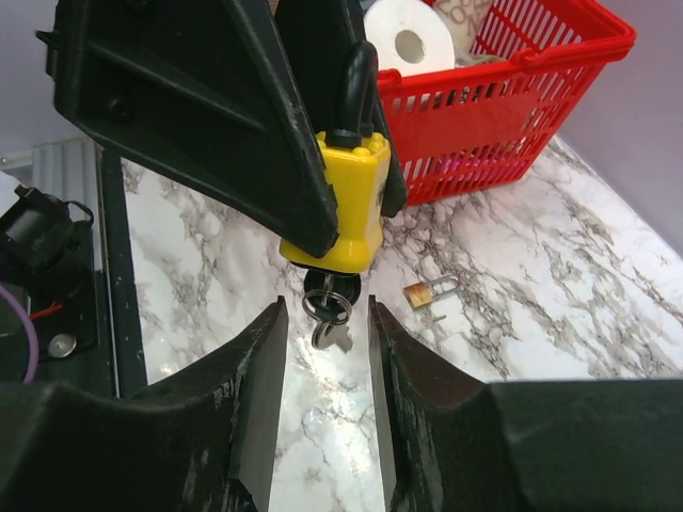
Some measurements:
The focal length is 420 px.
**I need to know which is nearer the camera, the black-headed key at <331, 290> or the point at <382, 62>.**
black-headed key at <331, 290>

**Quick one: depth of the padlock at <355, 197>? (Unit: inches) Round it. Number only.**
5

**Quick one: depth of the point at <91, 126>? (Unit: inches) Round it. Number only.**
5

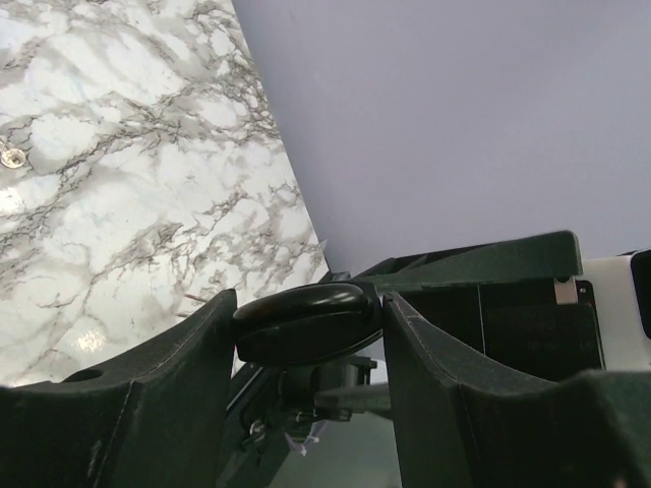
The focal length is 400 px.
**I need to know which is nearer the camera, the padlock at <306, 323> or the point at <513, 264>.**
padlock at <306, 323>

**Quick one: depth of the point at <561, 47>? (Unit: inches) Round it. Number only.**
22

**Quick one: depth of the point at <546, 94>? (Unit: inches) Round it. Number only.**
23

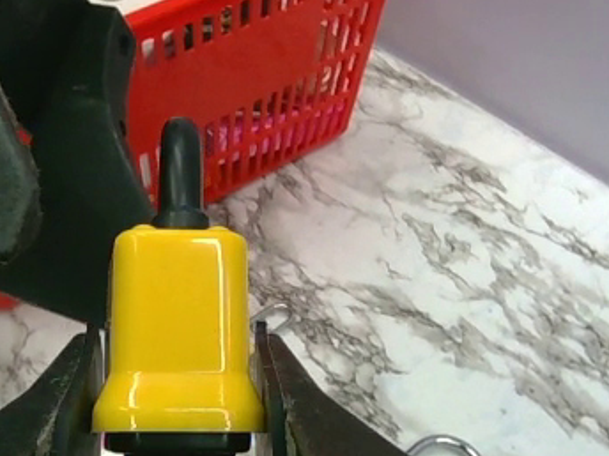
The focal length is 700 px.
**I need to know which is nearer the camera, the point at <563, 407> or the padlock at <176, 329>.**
padlock at <176, 329>

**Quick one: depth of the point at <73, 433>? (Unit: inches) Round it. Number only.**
4

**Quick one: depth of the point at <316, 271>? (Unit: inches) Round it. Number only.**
23

